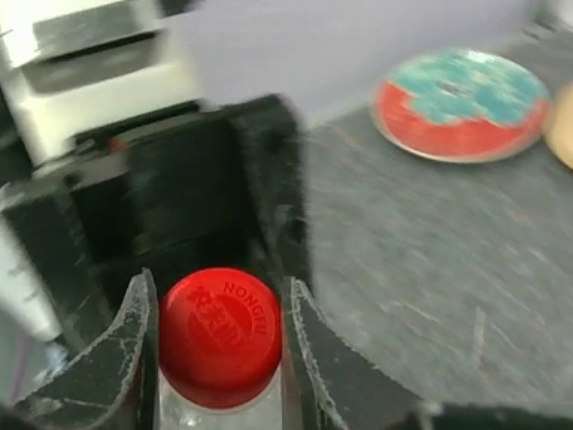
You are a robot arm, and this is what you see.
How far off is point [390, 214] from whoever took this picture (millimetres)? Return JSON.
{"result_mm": 735}
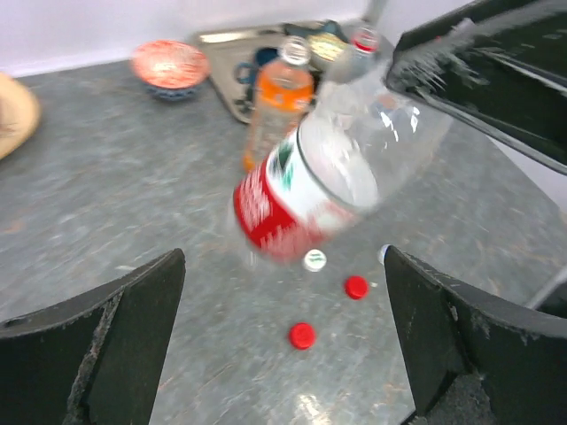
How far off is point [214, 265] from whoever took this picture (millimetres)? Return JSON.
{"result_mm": 455}
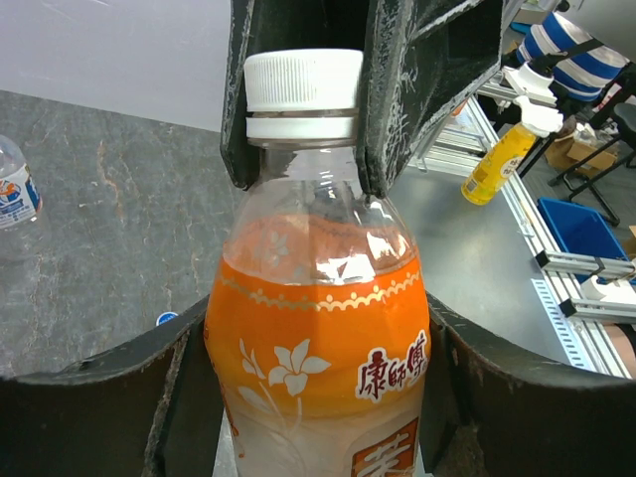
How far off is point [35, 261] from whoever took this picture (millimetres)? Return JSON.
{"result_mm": 491}
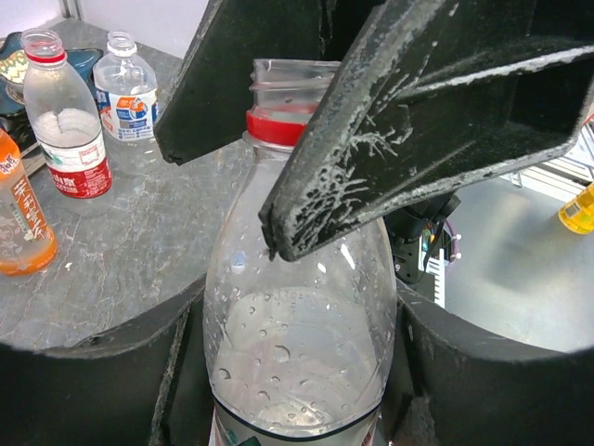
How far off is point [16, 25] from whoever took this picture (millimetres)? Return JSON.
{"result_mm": 677}
